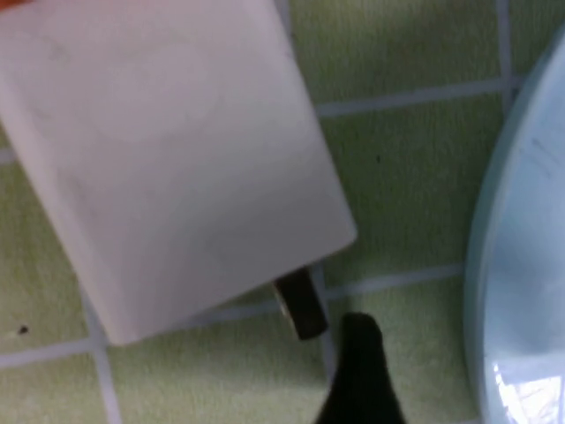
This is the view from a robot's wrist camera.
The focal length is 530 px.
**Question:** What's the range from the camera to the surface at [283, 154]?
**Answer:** Close to 3.1 in.

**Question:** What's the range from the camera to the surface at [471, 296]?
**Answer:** Close to 4.5 in.

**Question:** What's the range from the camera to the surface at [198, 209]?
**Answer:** Close to 3.0 in.

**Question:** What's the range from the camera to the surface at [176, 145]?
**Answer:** Close to 3.0 in.

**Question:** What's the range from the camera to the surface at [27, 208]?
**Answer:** Close to 3.9 in.

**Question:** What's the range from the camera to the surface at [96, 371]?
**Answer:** Close to 4.2 in.

